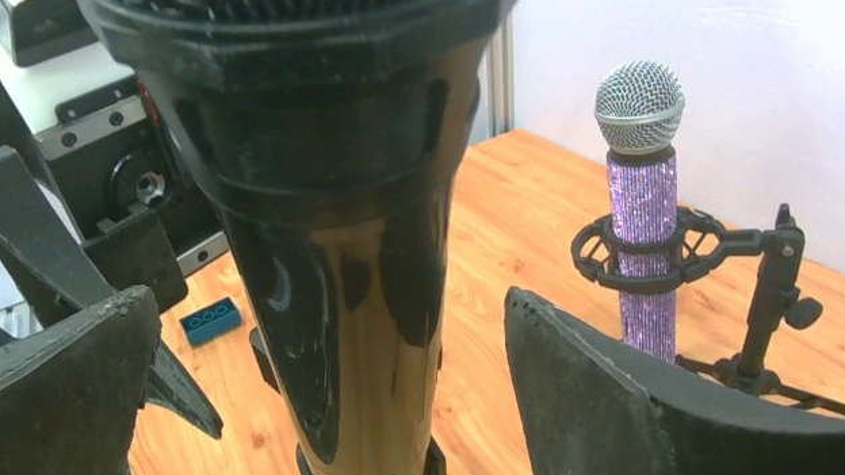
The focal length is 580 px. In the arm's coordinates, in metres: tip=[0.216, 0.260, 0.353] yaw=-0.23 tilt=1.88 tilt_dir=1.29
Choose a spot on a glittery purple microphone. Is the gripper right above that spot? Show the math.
Glittery purple microphone: at (641, 92)
Going straight down, the gripper lands: below the image
Offset right in the image ≈ 0.173 m
Offset up in the image ≈ 0.220 m
Image right, in the arm's axes = (cos(yaw), sin(yaw)) = (cos(-0.23), sin(-0.23)) = (0.974, -0.228)
Image up, in the arm's axes = (-sin(yaw), cos(yaw)) = (0.228, 0.974)
Move = offset right · image right + offset up · image up = 0.173 · (0.974, -0.228) + 0.220 · (0.228, 0.974) = (0.219, 0.175) m
New position = tip + move = (0.216, 0.260) + (0.219, 0.175) = (0.435, 0.435) m
Distance to move = √(0.219² + 0.175²) = 0.280 m
Lined up (within 0.02 m)? 0.280 ≥ 0.02, so no
